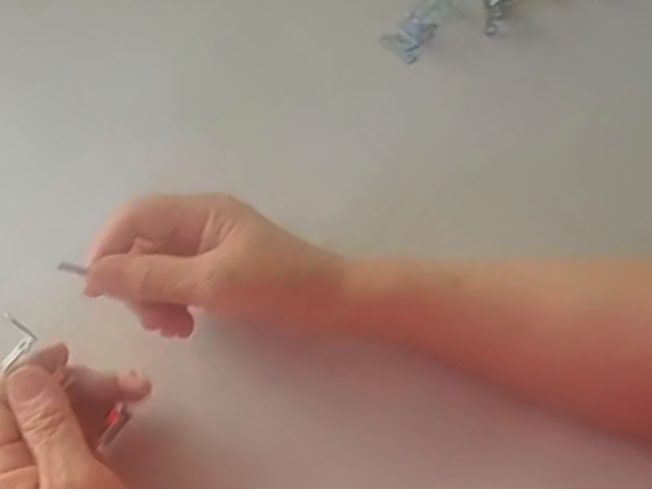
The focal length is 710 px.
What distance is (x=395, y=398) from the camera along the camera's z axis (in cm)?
42.7

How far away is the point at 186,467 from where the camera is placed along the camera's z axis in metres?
0.412

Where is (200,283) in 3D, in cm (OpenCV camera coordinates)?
(-6.3, 2.0, 35.4)

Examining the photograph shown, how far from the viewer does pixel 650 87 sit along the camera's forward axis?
0.587 m

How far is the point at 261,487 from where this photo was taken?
42.5 centimetres

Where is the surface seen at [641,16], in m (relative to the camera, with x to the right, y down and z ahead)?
(0.243, -0.175, 0.555)

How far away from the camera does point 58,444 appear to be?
0.326 meters

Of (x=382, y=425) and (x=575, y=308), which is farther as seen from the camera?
(x=382, y=425)

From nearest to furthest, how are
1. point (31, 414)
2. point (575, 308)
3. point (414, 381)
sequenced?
1. point (31, 414)
2. point (575, 308)
3. point (414, 381)

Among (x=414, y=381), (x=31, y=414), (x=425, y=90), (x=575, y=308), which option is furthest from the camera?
(x=425, y=90)

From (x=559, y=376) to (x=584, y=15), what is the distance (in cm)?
30.9

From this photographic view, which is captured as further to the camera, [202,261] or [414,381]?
[414,381]

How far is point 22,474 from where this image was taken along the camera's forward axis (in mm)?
331

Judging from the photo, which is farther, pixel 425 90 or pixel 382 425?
pixel 425 90

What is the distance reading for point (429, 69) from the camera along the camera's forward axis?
1.765 ft

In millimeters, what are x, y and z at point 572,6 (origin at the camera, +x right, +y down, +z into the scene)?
(192, -185, 561)

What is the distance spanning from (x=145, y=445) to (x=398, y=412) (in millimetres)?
151

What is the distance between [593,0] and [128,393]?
44.5cm

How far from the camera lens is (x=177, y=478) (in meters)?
0.409

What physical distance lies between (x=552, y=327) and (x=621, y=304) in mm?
38

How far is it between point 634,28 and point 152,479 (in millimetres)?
482

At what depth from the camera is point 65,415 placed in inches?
13.27

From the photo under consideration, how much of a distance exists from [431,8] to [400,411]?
30.5cm
